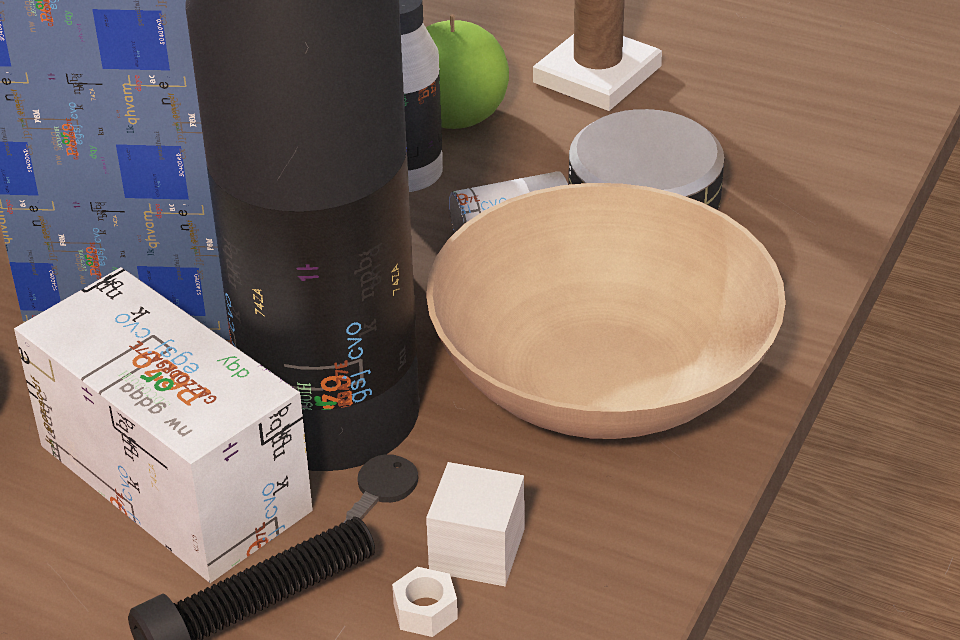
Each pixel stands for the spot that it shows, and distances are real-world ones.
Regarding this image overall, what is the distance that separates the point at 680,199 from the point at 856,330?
0.123 m

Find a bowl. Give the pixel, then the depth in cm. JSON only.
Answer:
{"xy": [605, 307], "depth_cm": 97.4}

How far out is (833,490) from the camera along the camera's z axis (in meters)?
2.108

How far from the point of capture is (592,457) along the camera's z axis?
89.9 centimetres

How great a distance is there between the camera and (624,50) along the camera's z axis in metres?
1.143

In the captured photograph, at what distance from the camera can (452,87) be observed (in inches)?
42.10

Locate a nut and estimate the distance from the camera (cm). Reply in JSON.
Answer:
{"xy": [425, 588], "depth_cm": 83.0}

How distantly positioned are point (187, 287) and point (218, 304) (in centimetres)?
1.8

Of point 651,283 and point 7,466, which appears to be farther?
point 651,283

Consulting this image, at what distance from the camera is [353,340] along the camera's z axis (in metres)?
0.846

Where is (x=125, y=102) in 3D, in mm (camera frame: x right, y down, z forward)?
(-165, -101, 875)

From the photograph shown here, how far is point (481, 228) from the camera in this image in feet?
3.124

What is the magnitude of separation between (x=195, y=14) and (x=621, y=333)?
304mm

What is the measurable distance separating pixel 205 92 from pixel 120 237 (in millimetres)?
171

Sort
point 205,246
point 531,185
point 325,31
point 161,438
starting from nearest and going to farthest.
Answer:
1. point 325,31
2. point 161,438
3. point 205,246
4. point 531,185

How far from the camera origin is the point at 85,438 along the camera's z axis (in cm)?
86.4

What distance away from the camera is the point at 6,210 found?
922 millimetres

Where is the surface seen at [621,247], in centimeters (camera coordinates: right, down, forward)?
(7.3, -3.8, 97.7)

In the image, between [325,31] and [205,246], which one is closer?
[325,31]
